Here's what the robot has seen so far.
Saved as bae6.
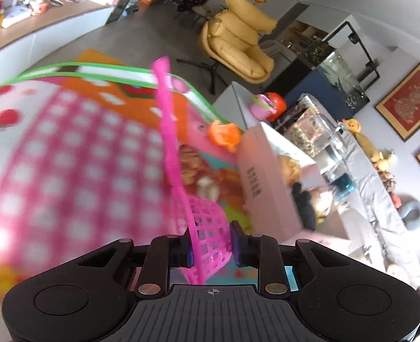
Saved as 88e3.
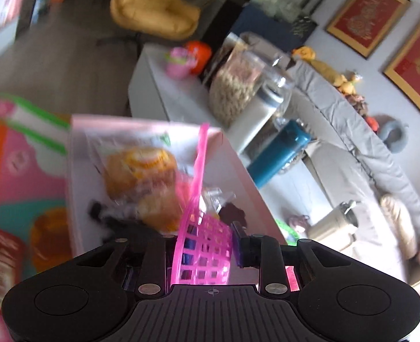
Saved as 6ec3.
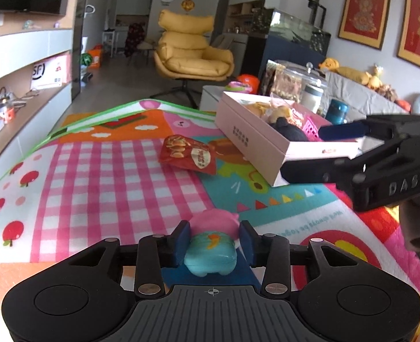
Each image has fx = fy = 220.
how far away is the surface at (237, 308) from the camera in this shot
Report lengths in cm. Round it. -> 5
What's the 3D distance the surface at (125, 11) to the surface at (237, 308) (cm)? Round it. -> 639
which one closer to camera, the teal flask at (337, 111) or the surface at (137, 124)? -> surface at (137, 124)
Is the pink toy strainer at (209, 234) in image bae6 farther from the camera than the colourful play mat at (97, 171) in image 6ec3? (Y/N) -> N
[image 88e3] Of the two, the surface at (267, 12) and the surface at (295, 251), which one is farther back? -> surface at (267, 12)
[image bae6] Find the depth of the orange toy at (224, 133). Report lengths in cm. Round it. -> 33
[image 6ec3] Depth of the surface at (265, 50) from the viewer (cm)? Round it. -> 203
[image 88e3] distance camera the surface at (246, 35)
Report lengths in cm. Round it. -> 176
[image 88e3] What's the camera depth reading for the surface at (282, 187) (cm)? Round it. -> 65
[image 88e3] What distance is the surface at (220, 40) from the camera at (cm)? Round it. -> 187
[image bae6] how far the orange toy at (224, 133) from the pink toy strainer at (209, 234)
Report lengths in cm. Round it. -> 23
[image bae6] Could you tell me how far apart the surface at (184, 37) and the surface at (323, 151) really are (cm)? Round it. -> 289
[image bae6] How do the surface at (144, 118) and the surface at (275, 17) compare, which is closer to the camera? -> surface at (144, 118)
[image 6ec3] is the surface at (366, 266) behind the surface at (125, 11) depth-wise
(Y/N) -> N
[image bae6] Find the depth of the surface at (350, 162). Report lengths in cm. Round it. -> 200
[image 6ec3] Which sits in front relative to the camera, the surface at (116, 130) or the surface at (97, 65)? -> surface at (116, 130)
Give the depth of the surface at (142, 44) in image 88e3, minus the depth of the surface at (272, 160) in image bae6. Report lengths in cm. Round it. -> 144
